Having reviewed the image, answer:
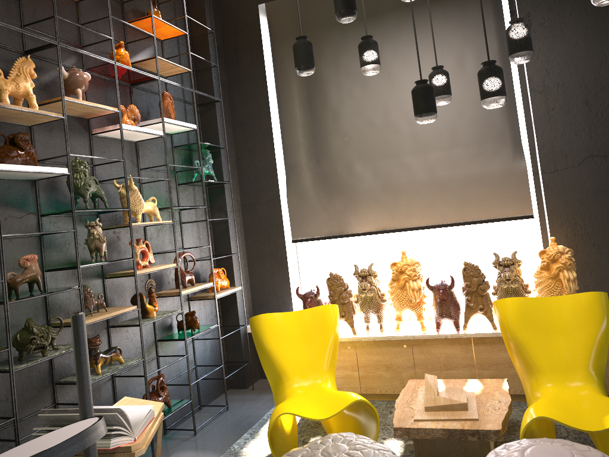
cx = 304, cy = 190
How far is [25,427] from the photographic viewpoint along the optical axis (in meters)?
2.93

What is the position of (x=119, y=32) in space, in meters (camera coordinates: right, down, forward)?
(-1.46, -1.24, 4.14)

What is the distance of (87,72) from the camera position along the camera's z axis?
3.51 meters

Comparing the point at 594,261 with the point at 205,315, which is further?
the point at 205,315

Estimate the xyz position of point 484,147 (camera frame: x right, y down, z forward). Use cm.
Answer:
(154, -37, 451)

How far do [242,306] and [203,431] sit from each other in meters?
1.28

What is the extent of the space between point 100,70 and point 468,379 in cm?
336

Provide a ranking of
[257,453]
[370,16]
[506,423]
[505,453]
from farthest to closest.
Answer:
1. [370,16]
2. [257,453]
3. [506,423]
4. [505,453]

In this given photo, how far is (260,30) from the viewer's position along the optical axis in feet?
17.2

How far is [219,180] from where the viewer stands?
5059 mm

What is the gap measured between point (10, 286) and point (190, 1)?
3415 mm

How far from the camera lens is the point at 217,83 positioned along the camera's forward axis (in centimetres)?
517

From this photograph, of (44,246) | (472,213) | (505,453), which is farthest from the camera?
(472,213)

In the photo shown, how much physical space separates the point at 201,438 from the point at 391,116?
10.1 ft

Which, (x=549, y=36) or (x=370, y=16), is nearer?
(x=549, y=36)

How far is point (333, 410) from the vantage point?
3094 millimetres

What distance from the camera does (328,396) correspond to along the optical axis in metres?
3.34

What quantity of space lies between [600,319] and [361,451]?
161 cm

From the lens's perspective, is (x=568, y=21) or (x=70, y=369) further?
(x=568, y=21)

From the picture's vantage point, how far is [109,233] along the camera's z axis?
3746 millimetres

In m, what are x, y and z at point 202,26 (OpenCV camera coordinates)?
(-1.00, -1.60, 5.15)

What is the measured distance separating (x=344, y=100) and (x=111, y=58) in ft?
6.84

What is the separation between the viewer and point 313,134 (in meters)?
5.05
